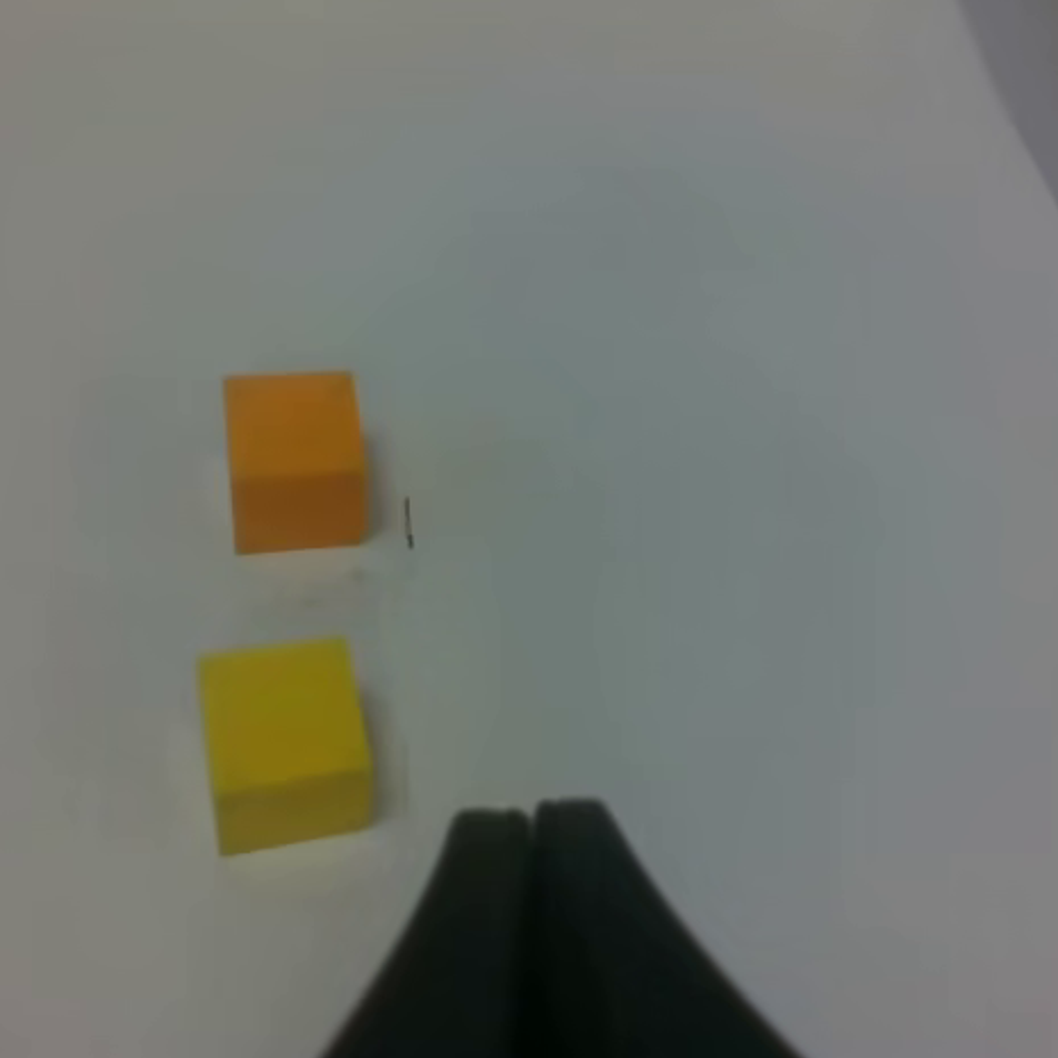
(1) Quick check: the orange cube at 294,458 wider than 0.064 m?
1: No
2: Yes
Solution: 1
(2) Quick check: the yellow cube at 283,742 wider than 0.06 m?
1: No
2: Yes
Solution: 1
(3) which is nearer, the yellow cube at 283,742 or the orange cube at 294,458
1: the orange cube
2: the yellow cube
Solution: 2
